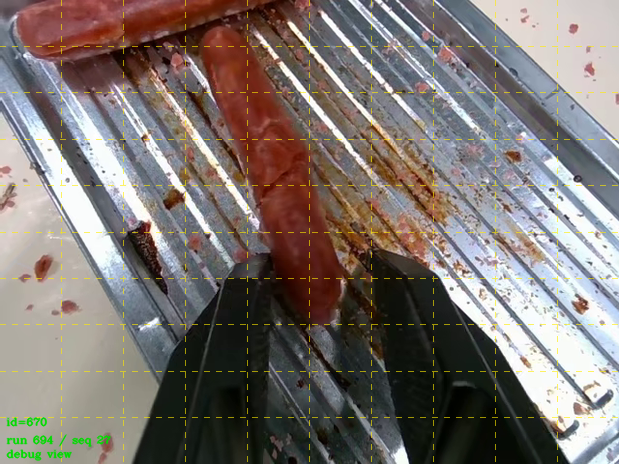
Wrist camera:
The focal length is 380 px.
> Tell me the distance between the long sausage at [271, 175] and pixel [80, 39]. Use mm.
Approximately 67 millimetres.
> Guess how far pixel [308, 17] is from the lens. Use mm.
Approximately 131 millimetres.
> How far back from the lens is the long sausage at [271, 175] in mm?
Approximately 100 millimetres.
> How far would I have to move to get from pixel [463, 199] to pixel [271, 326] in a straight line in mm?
Approximately 67 millimetres.
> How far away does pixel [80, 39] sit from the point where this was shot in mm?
Approximately 106 millimetres.
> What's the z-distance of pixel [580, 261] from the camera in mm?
Approximately 108 millimetres.
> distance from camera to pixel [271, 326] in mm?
Approximately 97 millimetres.
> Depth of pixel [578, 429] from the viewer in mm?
Approximately 94 millimetres.
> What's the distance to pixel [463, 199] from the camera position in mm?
Approximately 114 millimetres.
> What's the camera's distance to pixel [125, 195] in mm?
Approximately 106 millimetres.
